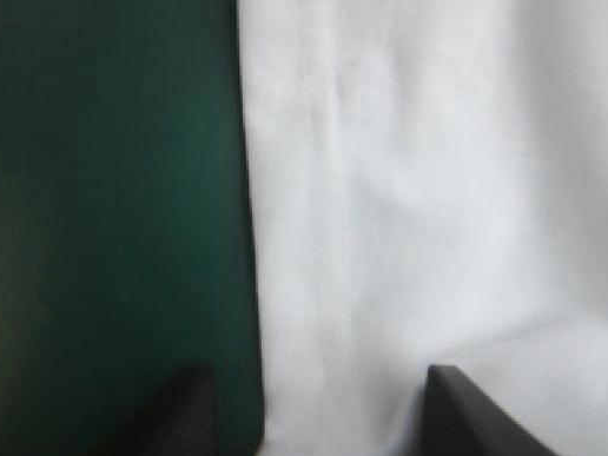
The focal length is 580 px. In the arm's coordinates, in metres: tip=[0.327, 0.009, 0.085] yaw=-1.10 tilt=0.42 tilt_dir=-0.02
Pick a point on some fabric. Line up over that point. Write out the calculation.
Fabric: pixel (476, 170)
Going straight down, the gripper lands at: (324, 405)
Offset right in the image ≈ 0.037 m
Offset up in the image ≈ 0.049 m
Image right, in the arm's axes = (cos(yaw), sin(yaw)) = (cos(-1.10), sin(-1.10)) = (0.454, -0.891)
Image up, in the arm's axes = (-sin(yaw), cos(yaw)) = (0.891, 0.454)
Move = offset right * image right + offset up * image up = 0.037 * (0.454, -0.891) + 0.049 * (0.891, 0.454) = (0.060, -0.011) m
Target = tip + move = (0.327, 0.009) + (0.060, -0.011) = (0.387, -0.002) m
Distance to move = sqrt(0.060^2 + (-0.011)^2) = 0.061 m
Lined up to begin with (within 0.02 m)? 0.061 >= 0.02, so no
